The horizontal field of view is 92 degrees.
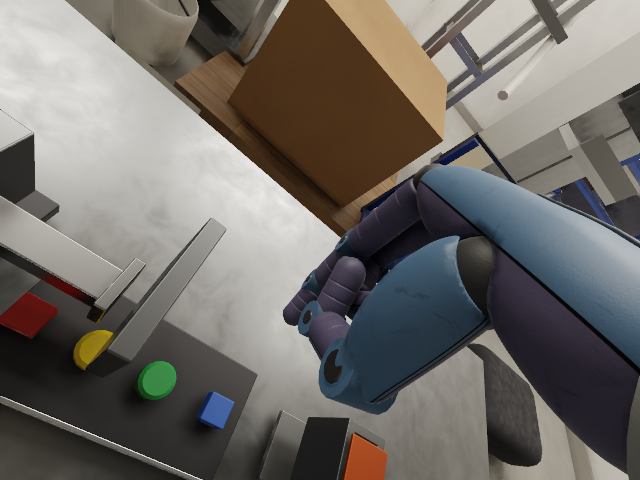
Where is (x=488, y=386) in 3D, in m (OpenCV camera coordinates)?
(1.073, 0.933, 1.976)

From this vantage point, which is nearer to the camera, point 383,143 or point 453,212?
point 453,212

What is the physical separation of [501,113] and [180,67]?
17.191 feet

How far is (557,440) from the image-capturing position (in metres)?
2.949

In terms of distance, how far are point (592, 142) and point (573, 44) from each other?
3600 millimetres

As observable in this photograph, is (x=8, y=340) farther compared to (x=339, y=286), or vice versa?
(x=8, y=340)

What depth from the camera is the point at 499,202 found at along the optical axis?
0.086 meters

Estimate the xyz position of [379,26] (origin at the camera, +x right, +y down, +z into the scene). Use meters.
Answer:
(0.295, -1.059, 1.539)

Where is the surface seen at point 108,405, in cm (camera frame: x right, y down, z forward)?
(-22.4, 17.5, 32.8)

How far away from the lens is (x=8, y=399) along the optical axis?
286 mm

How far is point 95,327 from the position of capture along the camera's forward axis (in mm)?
346

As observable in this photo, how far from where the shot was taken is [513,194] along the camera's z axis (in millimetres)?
87

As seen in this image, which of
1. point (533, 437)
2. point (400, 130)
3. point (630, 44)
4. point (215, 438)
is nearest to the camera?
point (215, 438)

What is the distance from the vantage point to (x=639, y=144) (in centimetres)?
221.3

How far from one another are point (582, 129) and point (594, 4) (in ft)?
10.639

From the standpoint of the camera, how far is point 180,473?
34.4 centimetres

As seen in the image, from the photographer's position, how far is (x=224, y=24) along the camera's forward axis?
6.202ft

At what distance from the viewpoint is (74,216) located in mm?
400

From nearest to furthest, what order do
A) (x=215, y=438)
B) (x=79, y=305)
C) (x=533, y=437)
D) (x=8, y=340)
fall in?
1. (x=8, y=340)
2. (x=79, y=305)
3. (x=215, y=438)
4. (x=533, y=437)

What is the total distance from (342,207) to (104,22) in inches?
62.15

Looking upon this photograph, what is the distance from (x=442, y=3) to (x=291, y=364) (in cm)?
557.6

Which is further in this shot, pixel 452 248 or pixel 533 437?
pixel 533 437

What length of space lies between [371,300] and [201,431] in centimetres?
38.1
